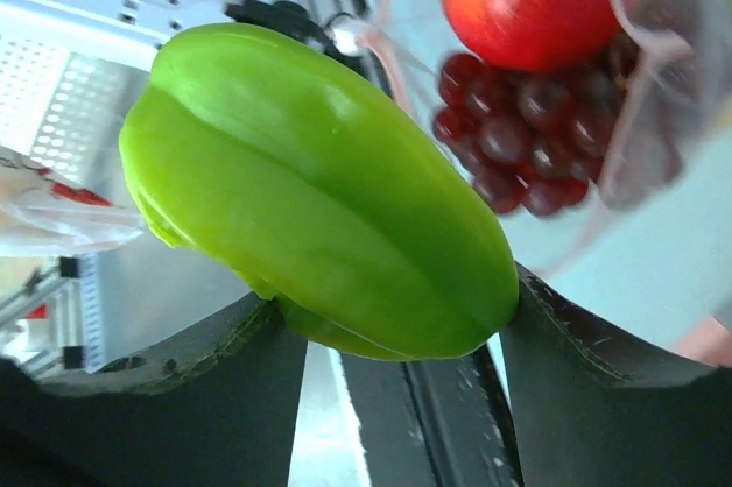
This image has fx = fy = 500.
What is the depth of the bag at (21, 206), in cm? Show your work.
Actual size ≈ 11.5 cm
Edge pixels: (14, 151), (28, 255)
Apparent size = √((28 − 14)² + (255 − 151)²) = 105 px
Depth = focal length × actual size / apparent size = 500 × 11.5 / 105 = 54.8 cm
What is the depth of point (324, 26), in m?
0.532
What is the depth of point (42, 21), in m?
0.321
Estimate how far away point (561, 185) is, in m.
0.209
